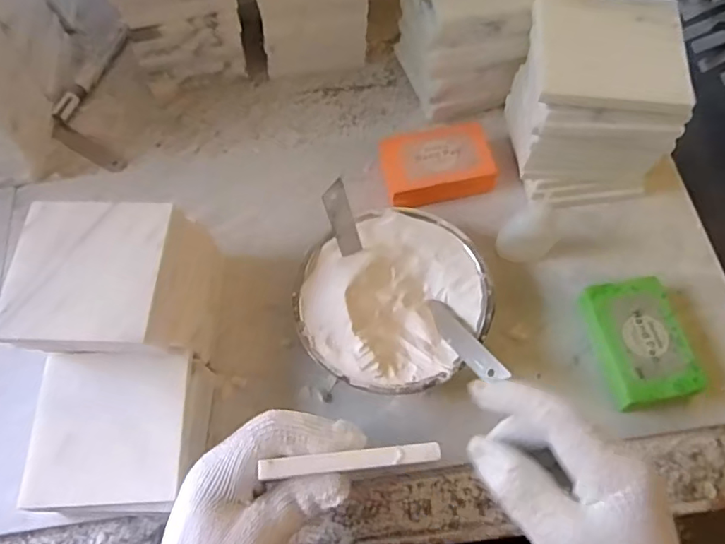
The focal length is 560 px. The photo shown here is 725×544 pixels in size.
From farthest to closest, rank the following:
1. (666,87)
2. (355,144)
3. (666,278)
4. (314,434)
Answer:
1. (355,144)
2. (666,278)
3. (666,87)
4. (314,434)

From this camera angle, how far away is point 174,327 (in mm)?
390

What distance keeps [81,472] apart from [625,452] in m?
0.327

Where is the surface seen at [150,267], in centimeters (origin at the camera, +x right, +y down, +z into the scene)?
(-13.8, -0.3, 37.1)

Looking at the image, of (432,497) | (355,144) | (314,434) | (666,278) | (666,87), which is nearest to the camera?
(314,434)

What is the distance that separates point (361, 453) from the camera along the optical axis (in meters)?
0.314

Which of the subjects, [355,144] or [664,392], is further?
[355,144]

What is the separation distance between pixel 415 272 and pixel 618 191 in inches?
7.72

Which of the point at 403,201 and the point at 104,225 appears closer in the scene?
the point at 104,225

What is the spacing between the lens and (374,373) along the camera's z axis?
1.325 ft

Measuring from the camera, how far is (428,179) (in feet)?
1.607

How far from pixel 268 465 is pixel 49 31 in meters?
0.543

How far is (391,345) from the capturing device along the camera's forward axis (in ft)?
1.377

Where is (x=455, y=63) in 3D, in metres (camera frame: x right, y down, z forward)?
(0.081, -0.181, 0.490)

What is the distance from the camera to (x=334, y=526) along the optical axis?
0.411 metres

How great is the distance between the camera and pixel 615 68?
1.229 feet

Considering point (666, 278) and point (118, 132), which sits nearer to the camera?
point (666, 278)

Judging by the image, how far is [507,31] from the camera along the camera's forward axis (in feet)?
1.538

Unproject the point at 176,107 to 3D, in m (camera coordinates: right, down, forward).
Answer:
(-0.193, -0.171, 0.587)

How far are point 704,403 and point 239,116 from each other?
0.491 meters

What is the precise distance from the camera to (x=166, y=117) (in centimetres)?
58.3

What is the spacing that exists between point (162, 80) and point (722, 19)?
1516 millimetres

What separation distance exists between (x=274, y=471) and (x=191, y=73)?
430mm
